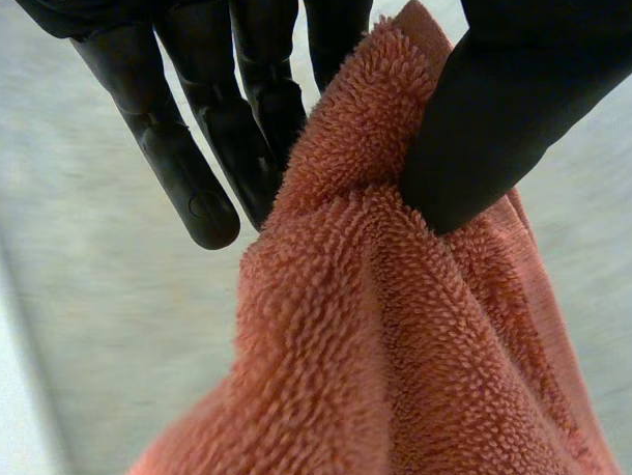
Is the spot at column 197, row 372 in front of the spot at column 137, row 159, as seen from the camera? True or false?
true
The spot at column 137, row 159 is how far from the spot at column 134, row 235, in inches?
5.2 inches
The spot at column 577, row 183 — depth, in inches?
25.6 inches
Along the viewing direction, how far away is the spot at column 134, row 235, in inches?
24.7 inches
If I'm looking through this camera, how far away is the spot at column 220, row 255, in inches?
24.3 inches
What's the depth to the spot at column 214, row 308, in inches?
23.4 inches
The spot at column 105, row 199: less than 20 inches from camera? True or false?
false
